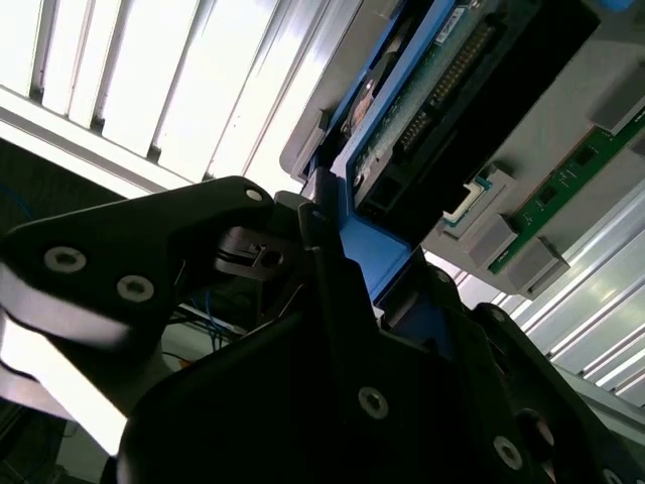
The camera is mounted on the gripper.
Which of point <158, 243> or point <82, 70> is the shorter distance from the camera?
Point <158, 243>

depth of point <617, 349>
33 centimeters

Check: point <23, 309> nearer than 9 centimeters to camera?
Yes

